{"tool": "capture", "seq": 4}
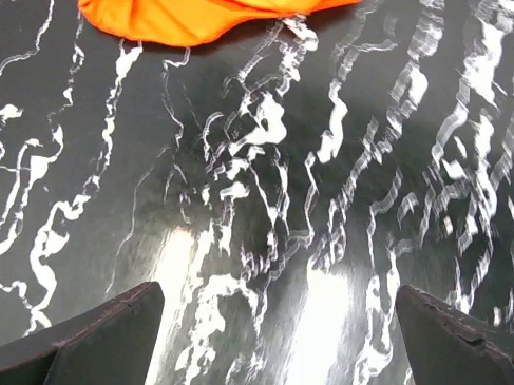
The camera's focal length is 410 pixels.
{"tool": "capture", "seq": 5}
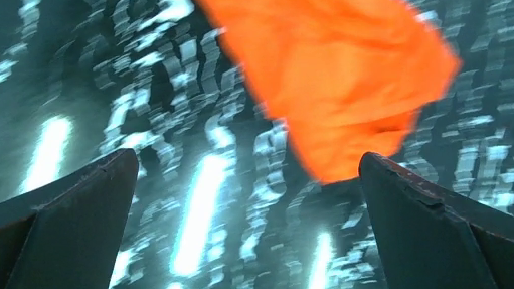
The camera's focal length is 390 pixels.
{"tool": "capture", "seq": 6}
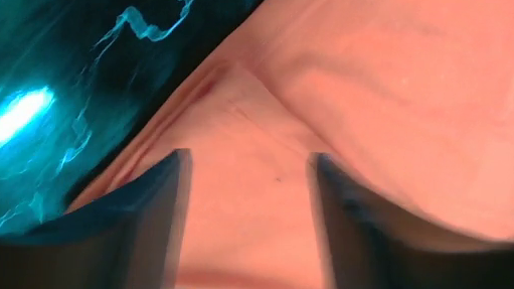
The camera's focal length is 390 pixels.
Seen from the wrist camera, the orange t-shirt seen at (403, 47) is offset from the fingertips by 0.077 metres right.
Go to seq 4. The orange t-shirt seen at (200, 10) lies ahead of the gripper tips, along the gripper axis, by 0.262 metres.
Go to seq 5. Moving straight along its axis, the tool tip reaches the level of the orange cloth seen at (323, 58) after 0.229 metres.
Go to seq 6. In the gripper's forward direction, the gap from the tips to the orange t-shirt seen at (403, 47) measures 0.070 metres.
